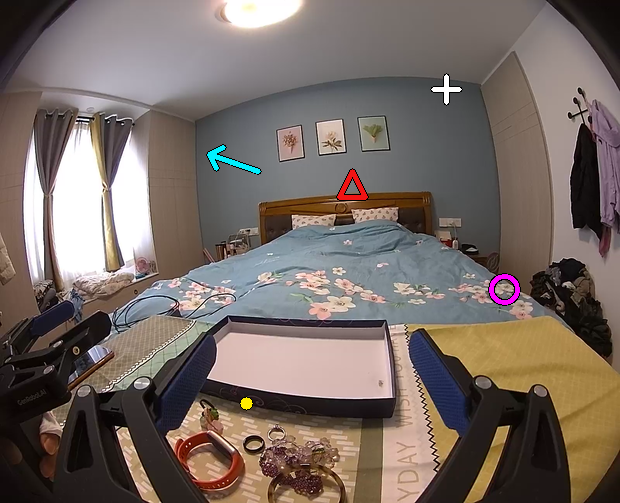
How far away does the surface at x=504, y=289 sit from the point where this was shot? 0.69 metres
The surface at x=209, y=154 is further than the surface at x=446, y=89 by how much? 0.89 metres
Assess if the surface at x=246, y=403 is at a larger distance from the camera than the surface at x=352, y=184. No
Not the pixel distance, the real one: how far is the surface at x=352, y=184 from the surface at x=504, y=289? 1.88 metres
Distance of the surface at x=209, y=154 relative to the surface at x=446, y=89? 2.98 metres
